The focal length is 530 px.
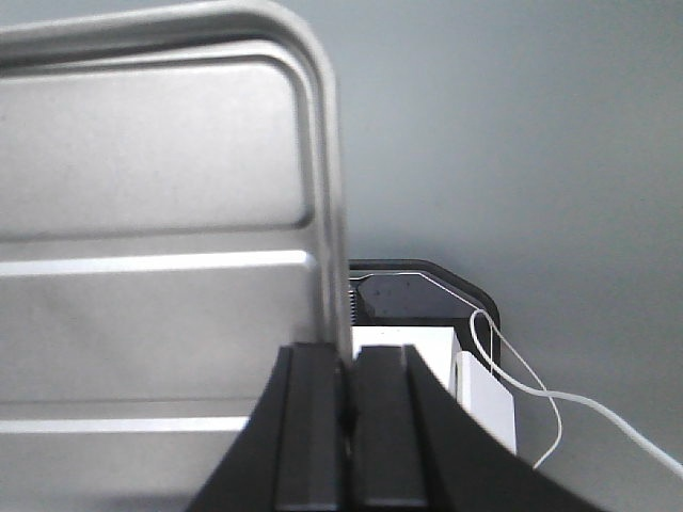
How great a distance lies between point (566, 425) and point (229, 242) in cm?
130.0

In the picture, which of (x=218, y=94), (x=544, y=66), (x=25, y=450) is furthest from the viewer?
(x=544, y=66)

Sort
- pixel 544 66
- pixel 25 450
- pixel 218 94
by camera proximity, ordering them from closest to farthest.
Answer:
pixel 218 94
pixel 25 450
pixel 544 66

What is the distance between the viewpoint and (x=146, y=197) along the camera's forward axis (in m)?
0.130

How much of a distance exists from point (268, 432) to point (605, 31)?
116.5 centimetres

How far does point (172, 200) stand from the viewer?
130mm

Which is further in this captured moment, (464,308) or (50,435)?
(464,308)

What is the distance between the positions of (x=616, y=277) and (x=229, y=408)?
0.929 m

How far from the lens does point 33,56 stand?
0.128m

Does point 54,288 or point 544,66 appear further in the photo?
point 544,66

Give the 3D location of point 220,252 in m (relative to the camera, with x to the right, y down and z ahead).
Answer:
(-0.031, 0.003, 0.133)

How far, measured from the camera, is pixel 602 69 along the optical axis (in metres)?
0.978

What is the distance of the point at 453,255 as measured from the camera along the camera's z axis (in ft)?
3.306

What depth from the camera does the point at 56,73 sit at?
5.10 inches

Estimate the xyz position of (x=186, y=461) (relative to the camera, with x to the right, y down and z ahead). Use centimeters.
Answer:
(-4.5, 6.5, 15.5)

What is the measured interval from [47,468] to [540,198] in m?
0.870

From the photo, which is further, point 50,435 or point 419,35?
point 419,35

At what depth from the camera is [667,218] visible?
99.1cm

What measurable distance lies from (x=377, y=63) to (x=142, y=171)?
98.0 centimetres

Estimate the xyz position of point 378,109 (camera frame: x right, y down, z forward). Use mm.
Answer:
(69, -249, 1010)

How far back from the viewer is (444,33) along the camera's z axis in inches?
40.69

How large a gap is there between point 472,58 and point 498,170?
9.08 inches

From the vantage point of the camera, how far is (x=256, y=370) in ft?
0.474
